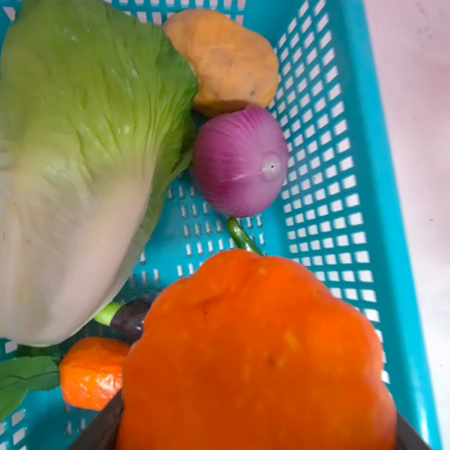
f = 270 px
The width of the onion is 7 centimetres.
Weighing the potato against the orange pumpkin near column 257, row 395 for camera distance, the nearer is the orange pumpkin.
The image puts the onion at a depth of 17 centimetres.
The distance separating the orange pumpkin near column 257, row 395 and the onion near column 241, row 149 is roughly 14 centimetres.
